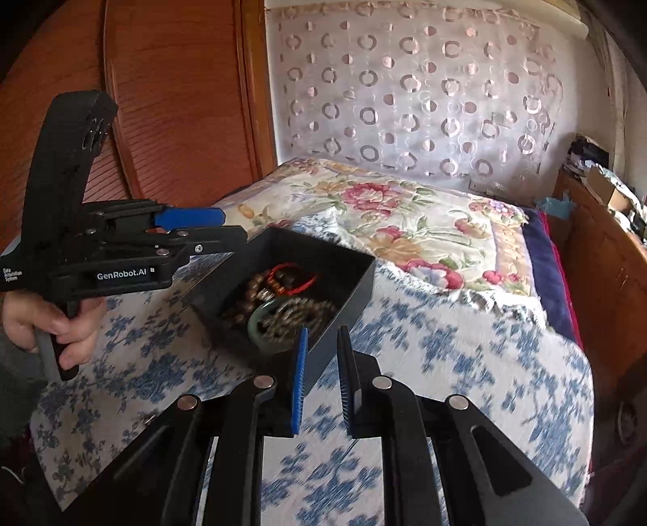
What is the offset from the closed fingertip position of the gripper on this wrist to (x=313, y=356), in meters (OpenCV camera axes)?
(-0.007, 0.021, 0.035)

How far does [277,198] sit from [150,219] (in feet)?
3.055

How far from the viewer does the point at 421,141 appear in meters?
1.621

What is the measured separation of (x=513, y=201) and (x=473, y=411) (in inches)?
83.71

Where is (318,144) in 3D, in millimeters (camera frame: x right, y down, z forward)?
(-30, -1139, 2004)

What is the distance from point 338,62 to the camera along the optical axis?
1.437 metres

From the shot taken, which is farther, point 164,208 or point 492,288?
point 492,288

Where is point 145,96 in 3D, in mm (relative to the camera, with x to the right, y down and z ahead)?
(-658, -654, 569)

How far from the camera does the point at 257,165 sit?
4.292ft

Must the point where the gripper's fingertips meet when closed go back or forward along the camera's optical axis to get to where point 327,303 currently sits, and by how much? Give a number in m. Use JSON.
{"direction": "forward", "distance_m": 0.098}

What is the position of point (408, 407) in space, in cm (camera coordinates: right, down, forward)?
(2.7, 4.2, 6.7)

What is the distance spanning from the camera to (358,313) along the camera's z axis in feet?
0.753

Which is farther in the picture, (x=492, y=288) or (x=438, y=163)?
(x=438, y=163)

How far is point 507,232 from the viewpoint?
843mm

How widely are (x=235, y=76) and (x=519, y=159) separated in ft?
6.396

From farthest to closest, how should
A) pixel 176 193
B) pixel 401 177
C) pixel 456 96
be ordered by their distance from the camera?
pixel 401 177 > pixel 456 96 > pixel 176 193

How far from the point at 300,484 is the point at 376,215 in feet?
3.046

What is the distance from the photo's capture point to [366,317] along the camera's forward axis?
242 mm

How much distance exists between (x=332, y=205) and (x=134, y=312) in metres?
0.886

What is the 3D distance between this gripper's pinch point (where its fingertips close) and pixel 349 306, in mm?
68

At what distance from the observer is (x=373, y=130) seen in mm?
1733

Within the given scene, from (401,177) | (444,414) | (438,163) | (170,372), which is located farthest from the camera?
(401,177)

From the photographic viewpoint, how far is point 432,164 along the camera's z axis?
5.593 ft

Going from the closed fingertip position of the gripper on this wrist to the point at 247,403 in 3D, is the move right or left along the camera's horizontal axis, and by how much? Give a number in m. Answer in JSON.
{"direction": "left", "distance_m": 0.024}

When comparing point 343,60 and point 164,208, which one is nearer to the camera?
point 164,208

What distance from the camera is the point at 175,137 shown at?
2.569ft

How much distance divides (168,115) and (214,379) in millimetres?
1026
